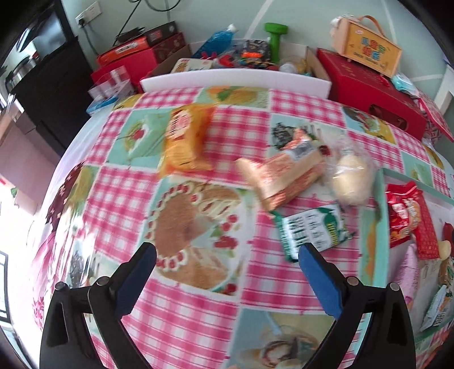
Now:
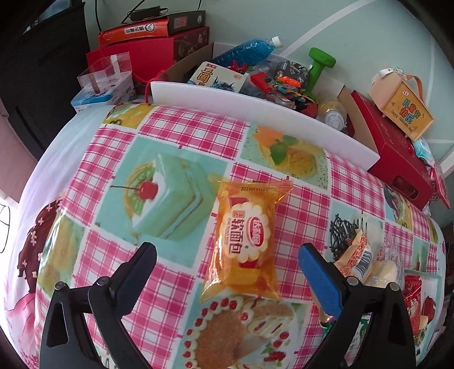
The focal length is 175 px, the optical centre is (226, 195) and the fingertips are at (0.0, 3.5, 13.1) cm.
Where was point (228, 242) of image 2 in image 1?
[169, 131]
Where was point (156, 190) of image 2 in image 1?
[143, 132]
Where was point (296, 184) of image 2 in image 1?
[236, 109]
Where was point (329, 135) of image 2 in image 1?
[271, 76]
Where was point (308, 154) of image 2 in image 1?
[250, 91]
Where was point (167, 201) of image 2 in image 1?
[149, 136]
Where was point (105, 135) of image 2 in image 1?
[114, 116]
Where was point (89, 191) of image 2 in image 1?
[103, 146]
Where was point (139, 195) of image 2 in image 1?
[133, 138]
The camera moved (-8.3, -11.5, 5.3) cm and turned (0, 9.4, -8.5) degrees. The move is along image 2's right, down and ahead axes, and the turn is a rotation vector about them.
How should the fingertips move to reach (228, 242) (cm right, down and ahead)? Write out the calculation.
Match in image 1: (169, 131)
Lens distortion: too large to triangulate
Estimated depth ≈ 11.6 cm
Right of the camera = (x - centre x) * depth / focal length = (228 - 226) * 11.6 / 175 = 0.1 cm
Down from the camera = (y - centre y) * depth / focal length = (242 - 195) * 11.6 / 175 = 3.1 cm
From the fingertips = (right, down, depth) - fingertips = (0.1, 3.1, 11.6) - (0.0, 3.5, 13.1) = (0.1, -0.4, -1.5) cm
Between the fingers? yes
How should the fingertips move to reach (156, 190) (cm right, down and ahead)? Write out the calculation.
Match in image 1: (143, 132)
Lens distortion: too large to triangulate
Estimated depth ≈ 16.5 cm
Right of the camera ≈ -7.0 cm
Down from the camera ≈ -0.5 cm
From the fingertips = (right, down, depth) - fingertips = (-7.0, -0.5, 16.5) - (0.0, 3.5, 13.1) = (-7.0, -4.0, 3.4) cm
Between the fingers? no
